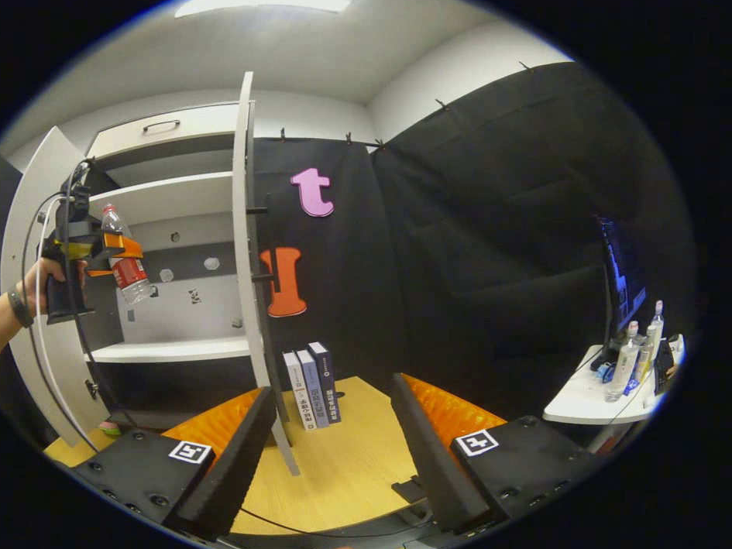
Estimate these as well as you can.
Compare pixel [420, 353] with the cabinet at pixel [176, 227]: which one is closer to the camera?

the cabinet at pixel [176, 227]

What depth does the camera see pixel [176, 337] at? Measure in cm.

63.8 cm

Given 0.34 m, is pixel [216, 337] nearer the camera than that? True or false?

false

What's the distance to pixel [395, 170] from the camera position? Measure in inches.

46.6 in

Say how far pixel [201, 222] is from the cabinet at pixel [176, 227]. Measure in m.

0.100 m

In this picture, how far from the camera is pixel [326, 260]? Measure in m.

1.032 m

